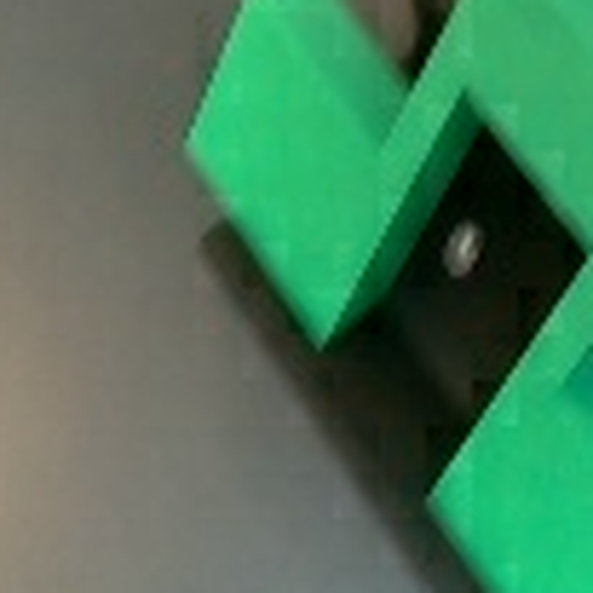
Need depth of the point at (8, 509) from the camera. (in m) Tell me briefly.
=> The distance from the camera to the point at (8, 509) is 0.295 metres.
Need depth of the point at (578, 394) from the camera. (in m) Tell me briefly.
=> The distance from the camera to the point at (578, 394) is 0.209 metres.
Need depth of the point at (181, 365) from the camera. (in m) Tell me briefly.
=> The distance from the camera to the point at (181, 365) is 0.289 metres.
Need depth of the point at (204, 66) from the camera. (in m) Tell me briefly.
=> The distance from the camera to the point at (204, 66) is 0.301 metres.
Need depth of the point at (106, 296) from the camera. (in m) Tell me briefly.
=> The distance from the camera to the point at (106, 296) is 0.297 metres.
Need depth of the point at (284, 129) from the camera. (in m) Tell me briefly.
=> The distance from the camera to the point at (284, 129) is 0.240 metres.
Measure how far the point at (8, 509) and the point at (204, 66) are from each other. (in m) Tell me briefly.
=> A string stretched from the point at (8, 509) to the point at (204, 66) would measure 0.117 metres.
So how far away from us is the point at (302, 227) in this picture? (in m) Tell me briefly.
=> The z-distance from the camera to the point at (302, 227) is 0.243 metres.
